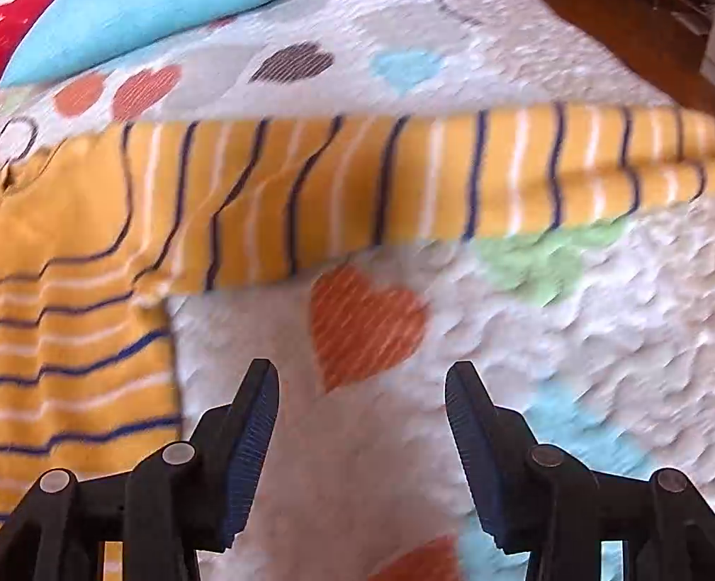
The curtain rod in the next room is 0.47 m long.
Of the quilt located at (651, 336) and the small yellow sweater located at (35, 307), which has the smaller depth?

quilt

Between the small yellow sweater located at (35, 307) and the quilt located at (651, 336), how far is it? Use cm. Number only.

34.3

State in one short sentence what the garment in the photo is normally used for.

It is worn to cover the upper body and arms.

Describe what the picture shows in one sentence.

A yellow top with dark blue and white stripes lies with one sleeve stretched out on a pale quilt patterned with colourful hearts, with two black gripper fingers in the foreground.

Check which of the surface at (185, 209) and the surface at (458, 98) is farther from the camera.

surface at (458, 98)

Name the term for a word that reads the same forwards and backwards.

A palindrome

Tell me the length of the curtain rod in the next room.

0.47 m

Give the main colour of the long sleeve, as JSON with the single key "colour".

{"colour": "yellow"}

